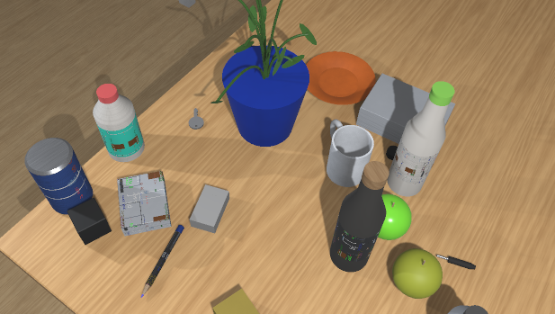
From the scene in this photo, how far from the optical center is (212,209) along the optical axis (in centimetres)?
81.7

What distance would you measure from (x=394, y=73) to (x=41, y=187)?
0.667 meters

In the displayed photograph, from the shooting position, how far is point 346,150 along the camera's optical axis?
89.7 centimetres

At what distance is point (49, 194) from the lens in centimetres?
77.7

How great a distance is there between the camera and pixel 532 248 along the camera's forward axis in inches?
32.22

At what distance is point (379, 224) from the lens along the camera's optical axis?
2.219 feet

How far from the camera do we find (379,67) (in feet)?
3.396

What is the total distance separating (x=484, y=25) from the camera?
1118mm

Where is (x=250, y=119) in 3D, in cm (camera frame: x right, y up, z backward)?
(-4.3, 6.1, -83.6)

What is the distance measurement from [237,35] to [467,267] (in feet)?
2.064

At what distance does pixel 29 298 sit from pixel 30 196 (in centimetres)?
39.0

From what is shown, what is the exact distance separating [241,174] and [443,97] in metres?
0.359

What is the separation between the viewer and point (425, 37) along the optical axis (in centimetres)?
109.1

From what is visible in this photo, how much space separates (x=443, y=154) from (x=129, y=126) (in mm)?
539

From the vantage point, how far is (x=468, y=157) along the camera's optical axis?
915mm

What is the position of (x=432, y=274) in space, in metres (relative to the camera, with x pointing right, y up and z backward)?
(0.214, -0.163, -0.724)

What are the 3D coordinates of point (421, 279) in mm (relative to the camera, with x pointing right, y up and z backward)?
(199, -169, -721)

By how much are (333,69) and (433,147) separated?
0.333 meters
